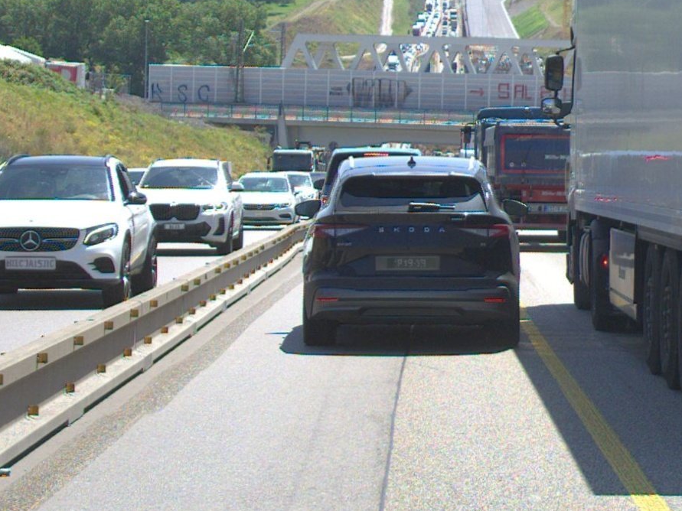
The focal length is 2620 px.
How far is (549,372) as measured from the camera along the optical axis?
19390mm

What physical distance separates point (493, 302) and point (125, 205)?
9.38 m

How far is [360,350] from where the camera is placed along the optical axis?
2152 cm

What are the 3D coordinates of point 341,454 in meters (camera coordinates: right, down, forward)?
(0.00, 1.05, 13.96)

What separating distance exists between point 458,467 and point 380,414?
2744mm

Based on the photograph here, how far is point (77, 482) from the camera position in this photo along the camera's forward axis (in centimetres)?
1264

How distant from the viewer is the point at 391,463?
13.4 m

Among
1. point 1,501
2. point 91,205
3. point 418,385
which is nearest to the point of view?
point 1,501

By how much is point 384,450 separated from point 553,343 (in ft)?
28.8

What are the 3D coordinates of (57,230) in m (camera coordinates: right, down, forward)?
(-3.08, -0.27, 28.58)

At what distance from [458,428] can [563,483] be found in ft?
8.69

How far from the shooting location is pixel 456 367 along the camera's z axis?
19.8m

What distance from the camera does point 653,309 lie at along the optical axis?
20695mm

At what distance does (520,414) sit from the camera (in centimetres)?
1608

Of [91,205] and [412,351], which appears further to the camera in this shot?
[91,205]

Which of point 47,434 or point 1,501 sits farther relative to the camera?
point 47,434

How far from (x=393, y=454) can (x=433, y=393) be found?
372 cm

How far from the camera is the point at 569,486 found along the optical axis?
41.0 feet

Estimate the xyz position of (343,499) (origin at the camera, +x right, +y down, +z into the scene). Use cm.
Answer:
(1, 111, 1201)

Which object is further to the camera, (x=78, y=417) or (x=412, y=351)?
(x=412, y=351)

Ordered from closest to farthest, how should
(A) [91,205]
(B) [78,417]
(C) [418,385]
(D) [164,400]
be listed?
(B) [78,417] → (D) [164,400] → (C) [418,385] → (A) [91,205]

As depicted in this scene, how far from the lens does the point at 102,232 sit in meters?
28.6

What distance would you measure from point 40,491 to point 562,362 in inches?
340
